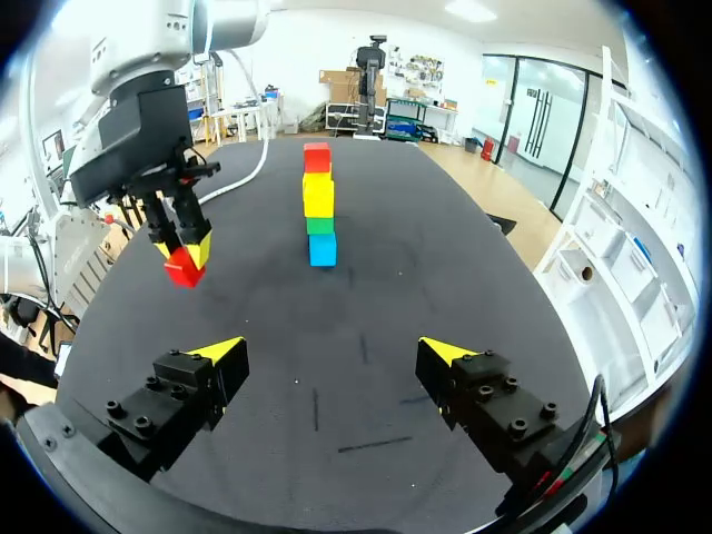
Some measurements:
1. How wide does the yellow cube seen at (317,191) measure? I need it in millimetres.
approx. 32 millimetres
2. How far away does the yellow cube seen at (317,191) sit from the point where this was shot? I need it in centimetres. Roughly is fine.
approx. 23 centimetres
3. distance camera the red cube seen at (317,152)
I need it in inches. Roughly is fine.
approx. 10 inches
